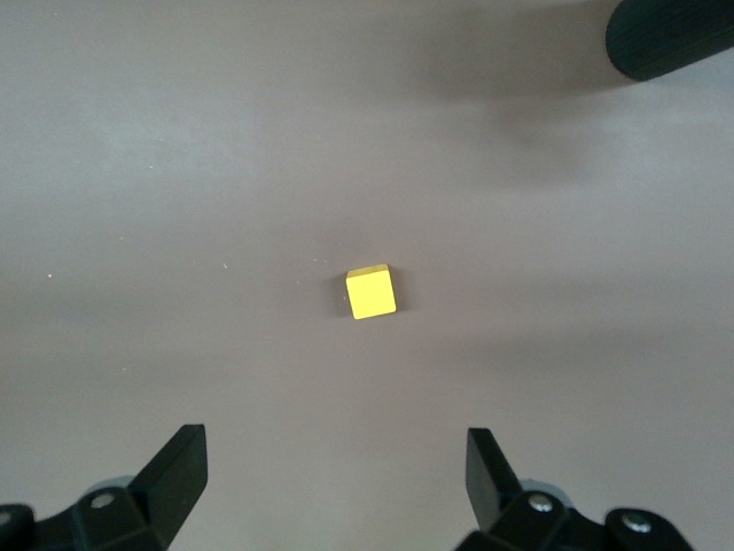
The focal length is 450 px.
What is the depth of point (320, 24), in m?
0.49
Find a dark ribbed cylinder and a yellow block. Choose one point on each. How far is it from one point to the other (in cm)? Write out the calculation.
Dark ribbed cylinder: at (656, 37), depth: about 41.4 cm
Yellow block: at (368, 284), depth: about 50.1 cm
Offset across the image: about 35.8 cm
Depth offset = 50.1 - 41.4 = 8.7 cm
Distance = sqrt(offset across the image^2 + depth offset^2) = sqrt(35.8^2 + 8.7^2) = 36.8 cm
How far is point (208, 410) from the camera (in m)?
0.59
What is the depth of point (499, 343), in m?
0.57
